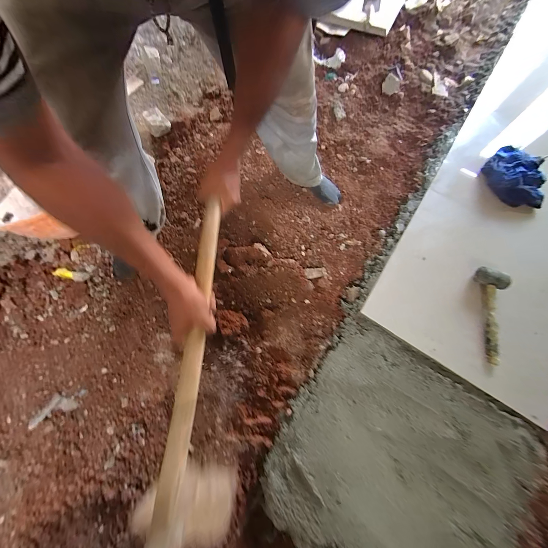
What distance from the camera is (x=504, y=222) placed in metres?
0.92

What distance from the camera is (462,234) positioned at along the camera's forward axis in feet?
3.31

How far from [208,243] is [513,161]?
1119 millimetres

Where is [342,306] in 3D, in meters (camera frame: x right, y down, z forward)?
(0.227, 0.106, 0.789)

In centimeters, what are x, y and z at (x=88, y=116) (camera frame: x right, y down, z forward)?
(-31.1, -26.3, 39.9)

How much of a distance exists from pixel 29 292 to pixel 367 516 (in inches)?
45.56

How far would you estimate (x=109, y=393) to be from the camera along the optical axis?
0.67 m

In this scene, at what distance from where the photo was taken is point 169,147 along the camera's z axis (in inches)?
38.68

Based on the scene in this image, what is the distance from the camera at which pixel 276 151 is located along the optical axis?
0.80 meters

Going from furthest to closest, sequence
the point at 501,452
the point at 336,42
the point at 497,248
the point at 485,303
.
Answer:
the point at 336,42 > the point at 497,248 > the point at 485,303 > the point at 501,452

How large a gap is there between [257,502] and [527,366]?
35.30 inches

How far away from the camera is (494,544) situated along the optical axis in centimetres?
55.7

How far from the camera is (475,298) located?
0.76 metres

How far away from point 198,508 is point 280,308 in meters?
0.51

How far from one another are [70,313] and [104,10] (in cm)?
75.4

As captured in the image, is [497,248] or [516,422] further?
[497,248]

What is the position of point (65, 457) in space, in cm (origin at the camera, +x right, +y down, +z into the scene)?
(-53.9, 47.4, 61.4)

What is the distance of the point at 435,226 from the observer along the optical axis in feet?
3.53

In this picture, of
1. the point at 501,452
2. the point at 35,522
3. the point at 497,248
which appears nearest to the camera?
the point at 35,522

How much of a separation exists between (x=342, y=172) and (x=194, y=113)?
2.334ft

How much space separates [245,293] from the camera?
787 millimetres

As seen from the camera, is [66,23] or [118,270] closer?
[66,23]

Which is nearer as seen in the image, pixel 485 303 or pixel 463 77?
pixel 485 303
